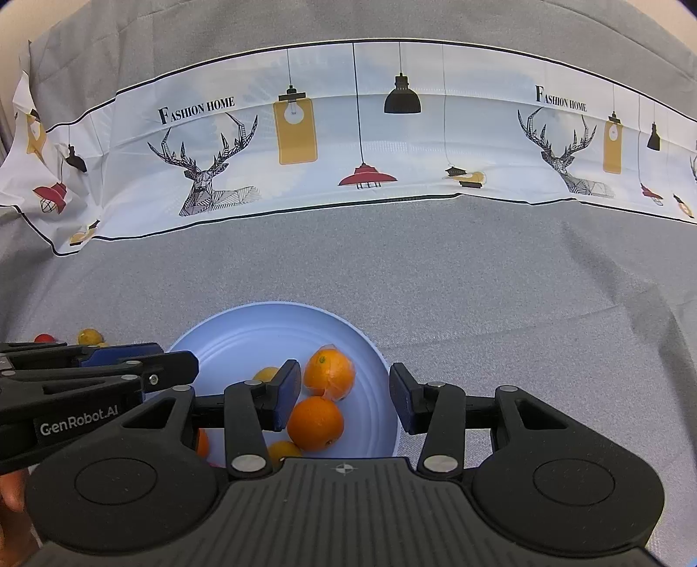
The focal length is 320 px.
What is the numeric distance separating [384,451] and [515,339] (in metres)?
0.157

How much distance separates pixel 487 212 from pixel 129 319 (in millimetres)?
445

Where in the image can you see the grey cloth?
(479, 284)

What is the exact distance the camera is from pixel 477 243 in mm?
344

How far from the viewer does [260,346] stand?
265 millimetres

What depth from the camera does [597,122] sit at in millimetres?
419

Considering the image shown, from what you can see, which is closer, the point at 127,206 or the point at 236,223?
the point at 236,223

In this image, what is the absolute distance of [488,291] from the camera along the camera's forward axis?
0.300m

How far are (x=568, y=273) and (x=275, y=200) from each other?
1.240 feet

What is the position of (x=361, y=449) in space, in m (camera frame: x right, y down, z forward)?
(0.011, 0.108, 0.207)

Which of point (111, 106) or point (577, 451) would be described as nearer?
point (577, 451)

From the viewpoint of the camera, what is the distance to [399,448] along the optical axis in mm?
209

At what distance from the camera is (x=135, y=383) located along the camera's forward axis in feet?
0.315

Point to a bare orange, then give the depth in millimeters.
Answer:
(316, 423), 193 millimeters

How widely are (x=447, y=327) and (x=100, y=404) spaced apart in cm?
26.1

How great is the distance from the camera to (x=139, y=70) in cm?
34.8

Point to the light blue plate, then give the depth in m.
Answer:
(244, 332), 0.272 m

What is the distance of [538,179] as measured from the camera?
1.444 feet

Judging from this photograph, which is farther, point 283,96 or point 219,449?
point 283,96

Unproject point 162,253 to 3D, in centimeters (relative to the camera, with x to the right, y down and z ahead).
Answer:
(-23.4, -5.1, 36.4)
